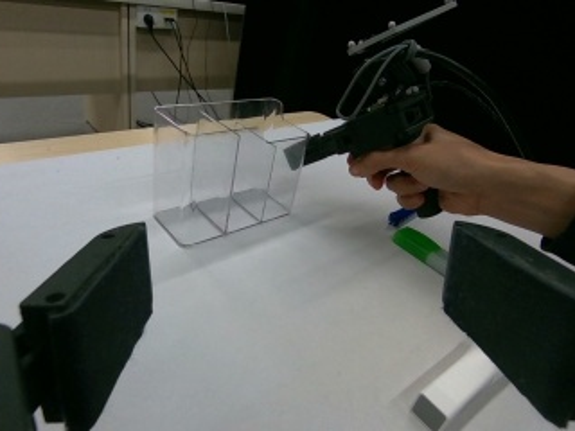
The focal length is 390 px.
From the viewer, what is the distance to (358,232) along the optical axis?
39.5 cm

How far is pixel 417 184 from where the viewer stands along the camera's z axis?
0.35 meters

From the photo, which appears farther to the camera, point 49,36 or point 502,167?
point 49,36

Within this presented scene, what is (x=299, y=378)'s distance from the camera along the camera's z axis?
0.24 m

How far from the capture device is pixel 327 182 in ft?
1.58

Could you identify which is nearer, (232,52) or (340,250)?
(340,250)

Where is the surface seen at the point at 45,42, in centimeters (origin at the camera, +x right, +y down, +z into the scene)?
(-87.5, -62.8, 136.0)

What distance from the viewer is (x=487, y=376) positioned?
0.24 metres

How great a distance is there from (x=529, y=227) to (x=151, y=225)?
312 mm

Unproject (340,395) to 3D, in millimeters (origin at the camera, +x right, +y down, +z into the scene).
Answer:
(31, 108, 234)

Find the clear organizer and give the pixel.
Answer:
[223, 166]

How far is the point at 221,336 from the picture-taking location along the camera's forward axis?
0.25 meters

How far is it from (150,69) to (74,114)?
74.1 centimetres

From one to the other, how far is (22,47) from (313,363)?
1.59 m

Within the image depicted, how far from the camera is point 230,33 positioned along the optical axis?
1813mm

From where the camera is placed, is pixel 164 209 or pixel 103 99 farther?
pixel 103 99

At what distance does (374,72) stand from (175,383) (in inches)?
10.44

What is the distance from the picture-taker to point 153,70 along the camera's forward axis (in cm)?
167.7
